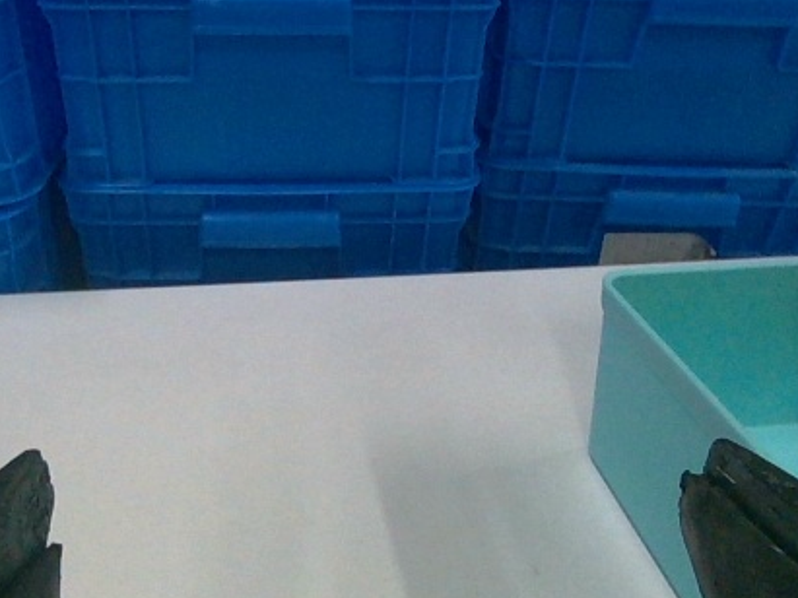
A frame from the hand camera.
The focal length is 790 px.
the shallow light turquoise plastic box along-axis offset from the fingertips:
247 millimeters.
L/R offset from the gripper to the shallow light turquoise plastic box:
232 millimeters right.
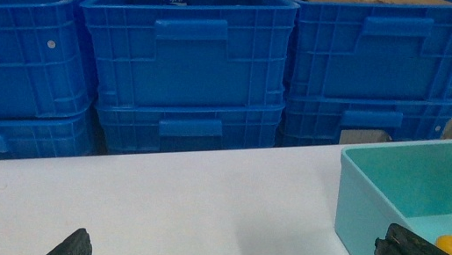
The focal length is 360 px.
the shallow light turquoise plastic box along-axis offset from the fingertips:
248 millimeters.
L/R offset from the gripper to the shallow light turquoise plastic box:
235 millimeters right.
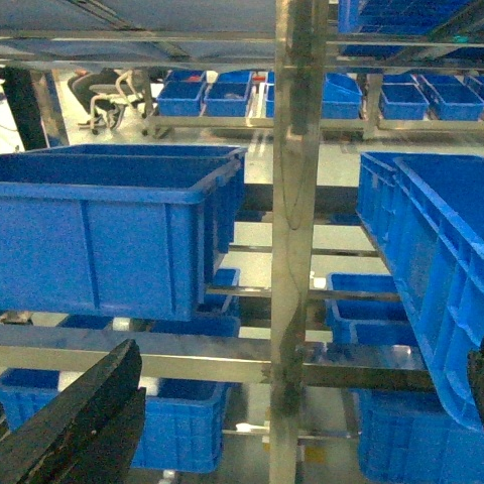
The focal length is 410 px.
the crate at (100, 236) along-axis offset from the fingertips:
350 millimeters.
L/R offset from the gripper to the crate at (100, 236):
211 millimeters left.
